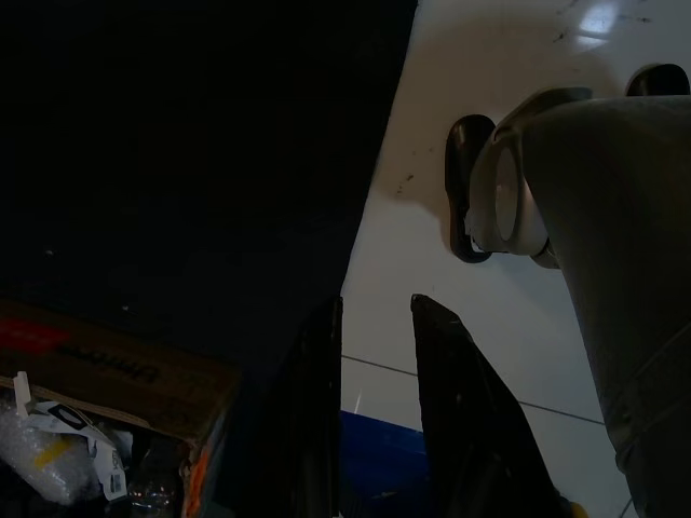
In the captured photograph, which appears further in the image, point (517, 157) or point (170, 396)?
point (170, 396)

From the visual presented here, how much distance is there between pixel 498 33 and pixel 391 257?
0.310 metres

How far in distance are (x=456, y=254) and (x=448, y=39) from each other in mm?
274

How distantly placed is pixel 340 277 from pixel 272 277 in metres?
0.096

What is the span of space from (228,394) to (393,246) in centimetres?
29.9

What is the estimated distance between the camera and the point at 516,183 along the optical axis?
0.235 meters

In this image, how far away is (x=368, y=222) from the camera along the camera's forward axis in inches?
23.88

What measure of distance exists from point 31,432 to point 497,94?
66.9 centimetres

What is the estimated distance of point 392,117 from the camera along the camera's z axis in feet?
1.852

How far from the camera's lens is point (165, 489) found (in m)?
0.501

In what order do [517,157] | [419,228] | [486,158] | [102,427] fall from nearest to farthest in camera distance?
[517,157]
[486,158]
[102,427]
[419,228]

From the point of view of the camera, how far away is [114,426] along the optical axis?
18.98 inches

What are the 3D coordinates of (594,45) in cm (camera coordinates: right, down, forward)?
(29.5, -25.6, 52.7)

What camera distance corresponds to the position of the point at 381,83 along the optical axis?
1.811ft

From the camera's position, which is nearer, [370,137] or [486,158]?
[486,158]

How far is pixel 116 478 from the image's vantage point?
0.537 m

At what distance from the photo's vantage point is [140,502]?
507 mm

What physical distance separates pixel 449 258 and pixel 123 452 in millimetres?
496

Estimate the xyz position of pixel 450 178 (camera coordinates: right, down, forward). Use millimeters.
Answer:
(132, -103, 572)

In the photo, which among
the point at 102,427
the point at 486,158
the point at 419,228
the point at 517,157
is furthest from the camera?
the point at 419,228

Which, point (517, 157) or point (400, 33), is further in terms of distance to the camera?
point (400, 33)

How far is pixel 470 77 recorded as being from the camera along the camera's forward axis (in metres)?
0.545

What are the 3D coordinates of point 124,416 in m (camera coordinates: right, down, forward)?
(-0.241, 0.170, 0.469)
